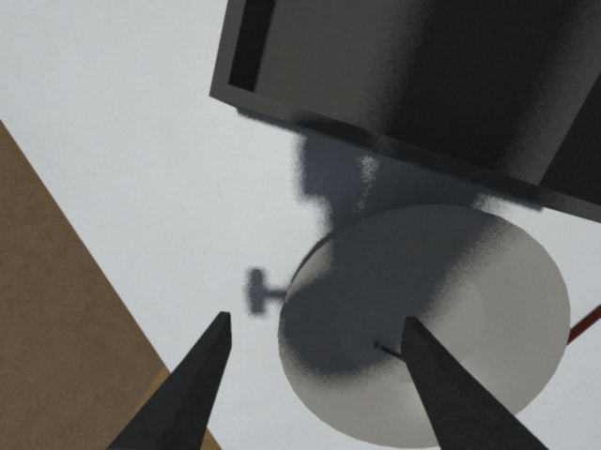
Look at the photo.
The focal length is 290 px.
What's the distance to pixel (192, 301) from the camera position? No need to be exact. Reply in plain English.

It's about 0.18 meters away.

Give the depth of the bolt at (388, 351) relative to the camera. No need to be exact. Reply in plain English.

Maybe 0.18 meters.

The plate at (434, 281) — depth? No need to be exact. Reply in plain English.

0.17 meters or so.

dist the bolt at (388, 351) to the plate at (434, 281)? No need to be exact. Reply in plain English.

Approximately 0.05 meters.

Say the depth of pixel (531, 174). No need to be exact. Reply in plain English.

It's 0.15 meters away.

